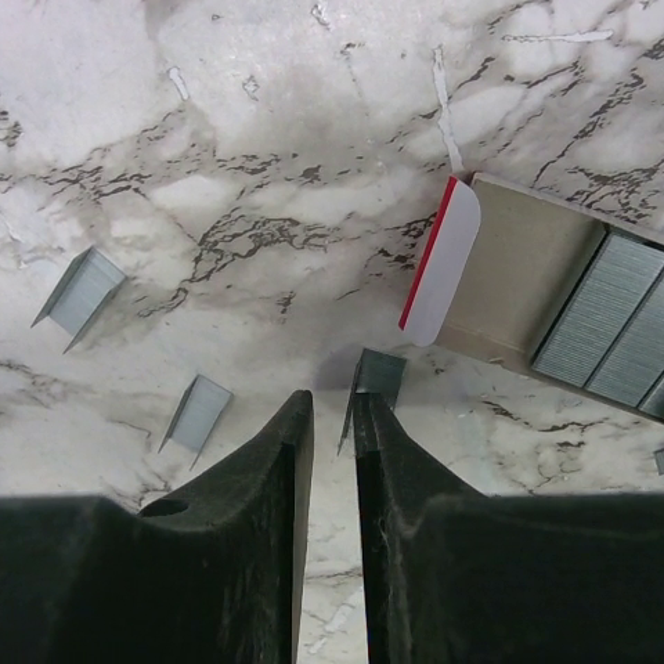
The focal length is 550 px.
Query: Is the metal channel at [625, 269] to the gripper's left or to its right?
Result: right
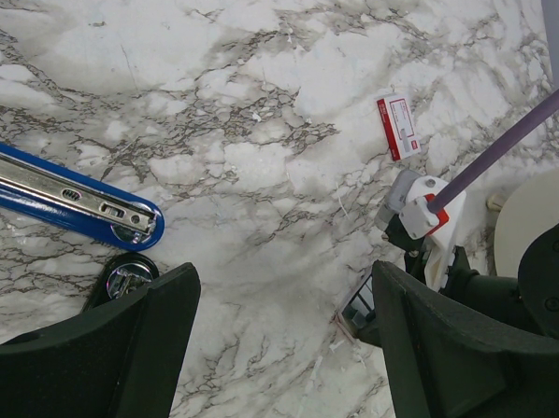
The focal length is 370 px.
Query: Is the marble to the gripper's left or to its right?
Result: left
